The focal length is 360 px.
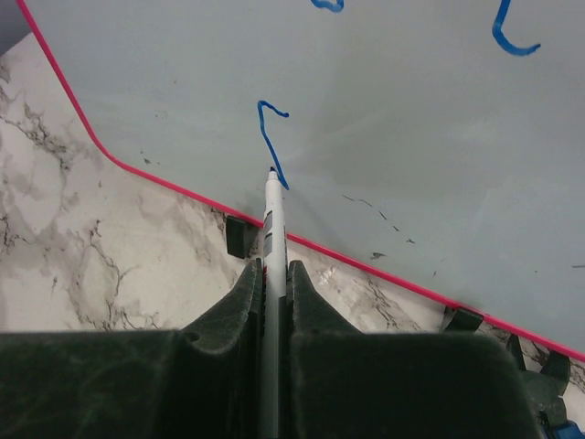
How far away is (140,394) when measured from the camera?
32 mm

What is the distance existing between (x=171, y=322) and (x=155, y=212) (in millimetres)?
85

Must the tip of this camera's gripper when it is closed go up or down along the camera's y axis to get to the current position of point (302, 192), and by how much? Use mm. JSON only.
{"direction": "up", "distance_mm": 35}

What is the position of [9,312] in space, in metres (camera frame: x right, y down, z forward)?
(-0.220, 0.069, 0.272)

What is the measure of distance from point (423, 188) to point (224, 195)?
0.128m

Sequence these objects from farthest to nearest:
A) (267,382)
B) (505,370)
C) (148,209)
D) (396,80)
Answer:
(148,209) → (396,80) → (267,382) → (505,370)

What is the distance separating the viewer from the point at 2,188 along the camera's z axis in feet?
1.028

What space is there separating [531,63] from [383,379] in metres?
0.109

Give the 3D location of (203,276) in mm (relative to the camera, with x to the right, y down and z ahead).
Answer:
(-65, 38, 252)

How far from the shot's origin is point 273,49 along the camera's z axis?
0.139 metres

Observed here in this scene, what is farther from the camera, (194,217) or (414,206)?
(194,217)

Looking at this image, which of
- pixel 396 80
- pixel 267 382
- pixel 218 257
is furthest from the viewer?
pixel 218 257

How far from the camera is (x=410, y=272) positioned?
0.193m

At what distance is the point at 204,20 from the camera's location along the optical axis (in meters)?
0.145

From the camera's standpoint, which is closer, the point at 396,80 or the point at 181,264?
the point at 396,80

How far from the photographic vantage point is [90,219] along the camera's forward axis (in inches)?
11.25

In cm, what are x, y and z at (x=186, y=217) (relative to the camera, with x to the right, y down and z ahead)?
(-8.2, -0.4, 27.0)

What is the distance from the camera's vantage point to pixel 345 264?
236 mm

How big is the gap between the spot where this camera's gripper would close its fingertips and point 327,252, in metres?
0.073

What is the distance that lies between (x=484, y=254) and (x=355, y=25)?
11.1 cm

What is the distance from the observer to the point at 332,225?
0.649 feet

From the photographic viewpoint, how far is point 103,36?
179 mm

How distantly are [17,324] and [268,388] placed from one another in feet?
0.883

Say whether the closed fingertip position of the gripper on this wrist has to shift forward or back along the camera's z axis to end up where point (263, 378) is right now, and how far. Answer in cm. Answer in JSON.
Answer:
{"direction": "back", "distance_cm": 5.3}

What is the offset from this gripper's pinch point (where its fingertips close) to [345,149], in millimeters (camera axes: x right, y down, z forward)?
(27, -51, 7)

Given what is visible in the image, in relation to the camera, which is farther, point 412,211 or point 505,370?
point 412,211

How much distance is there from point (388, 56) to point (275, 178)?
3.22 inches
